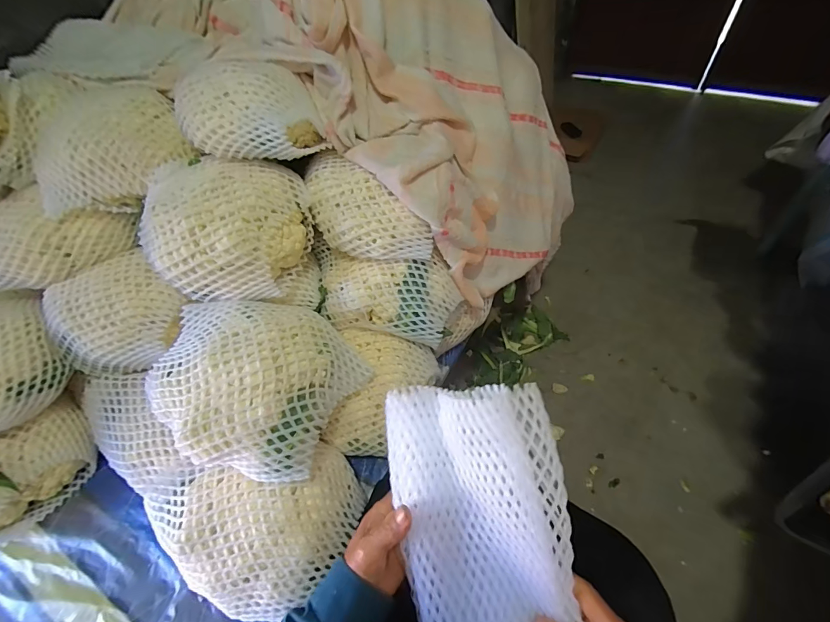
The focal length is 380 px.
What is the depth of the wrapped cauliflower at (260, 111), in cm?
47.7
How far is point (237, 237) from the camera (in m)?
0.43
